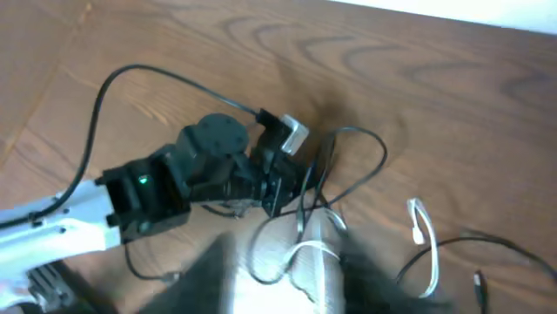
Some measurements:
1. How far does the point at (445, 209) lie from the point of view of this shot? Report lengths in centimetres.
39cm.
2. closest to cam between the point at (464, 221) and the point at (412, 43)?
The point at (464, 221).
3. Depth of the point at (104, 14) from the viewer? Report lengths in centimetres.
81cm.
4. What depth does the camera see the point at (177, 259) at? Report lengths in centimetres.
53cm.
